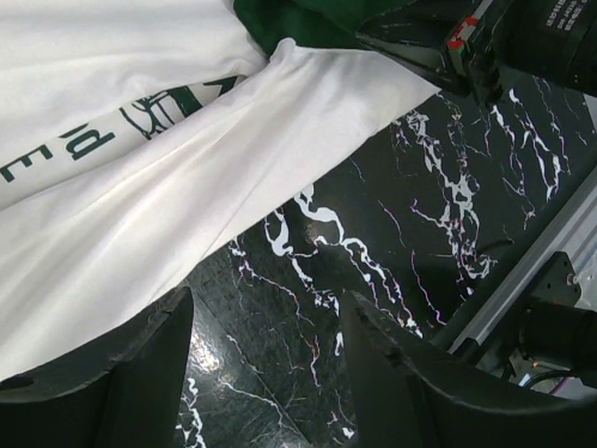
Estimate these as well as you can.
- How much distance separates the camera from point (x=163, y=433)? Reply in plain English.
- The distance between the lens and point (x=163, y=433) is 11.0 cm.
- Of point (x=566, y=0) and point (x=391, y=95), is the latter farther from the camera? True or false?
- True.
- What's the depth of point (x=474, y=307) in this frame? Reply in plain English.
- From the lens, point (x=474, y=307) is about 48.8 cm away.
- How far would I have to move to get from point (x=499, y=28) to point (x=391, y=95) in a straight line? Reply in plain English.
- The segment joining point (x=499, y=28) and point (x=391, y=95) has a length of 13.0 cm.
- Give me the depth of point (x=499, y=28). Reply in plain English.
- The camera is separated from point (x=499, y=28) by 26.0 cm.
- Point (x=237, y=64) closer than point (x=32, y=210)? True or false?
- False.
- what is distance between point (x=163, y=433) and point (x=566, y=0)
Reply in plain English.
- The estimated distance from point (x=566, y=0) to point (x=163, y=433) is 27.9 cm.
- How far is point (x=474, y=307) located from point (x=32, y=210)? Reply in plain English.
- Point (x=32, y=210) lies at a distance from point (x=474, y=307) of about 41.5 cm.
